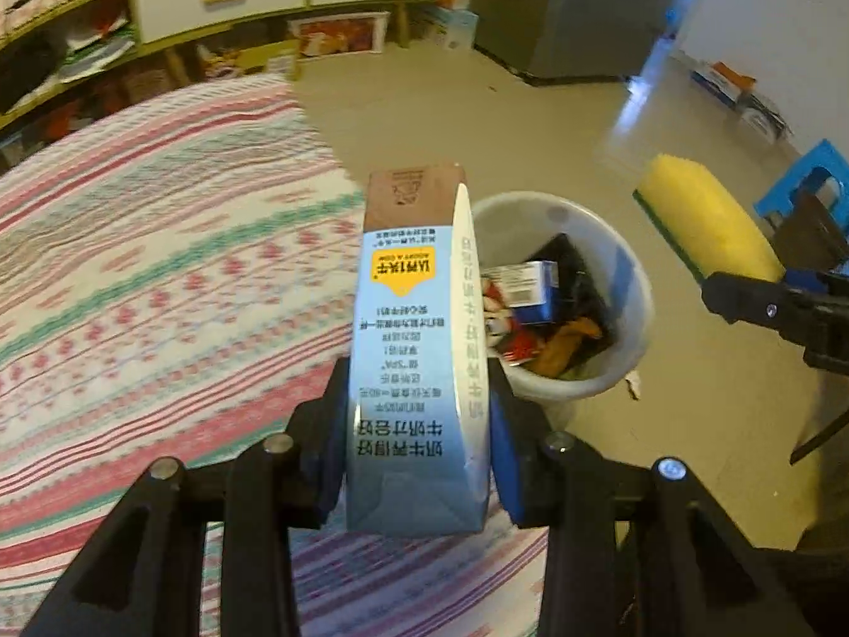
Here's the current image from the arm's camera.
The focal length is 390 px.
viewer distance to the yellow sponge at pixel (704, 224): 14 centimetres
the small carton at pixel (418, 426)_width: 4 centimetres
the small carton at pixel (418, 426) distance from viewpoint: 9 centimetres
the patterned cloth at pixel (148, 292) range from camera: 21 centimetres
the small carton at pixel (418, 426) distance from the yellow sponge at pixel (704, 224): 15 centimetres
